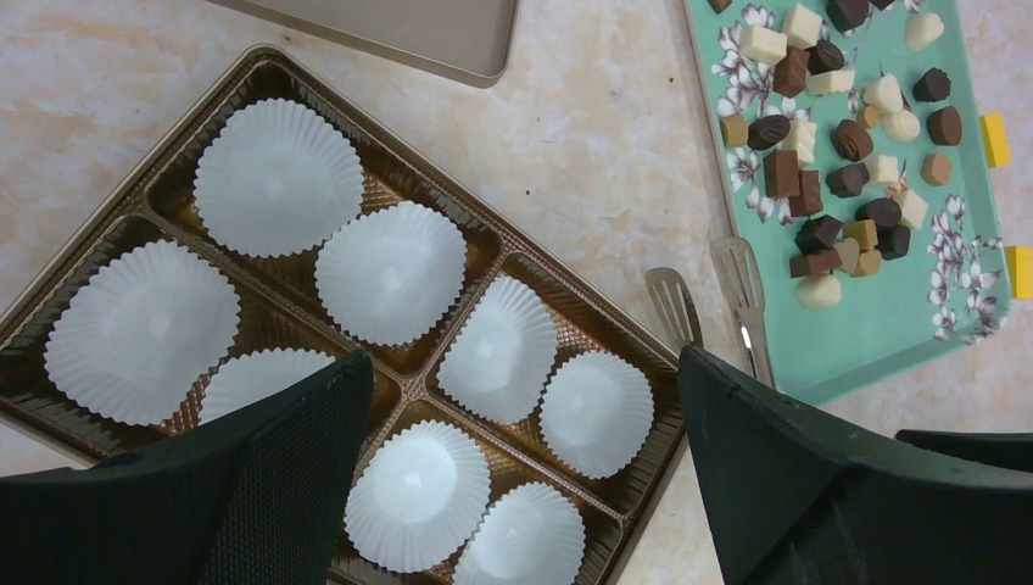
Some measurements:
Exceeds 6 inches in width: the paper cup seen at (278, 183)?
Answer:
no
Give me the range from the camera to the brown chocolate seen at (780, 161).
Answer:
15.9 inches
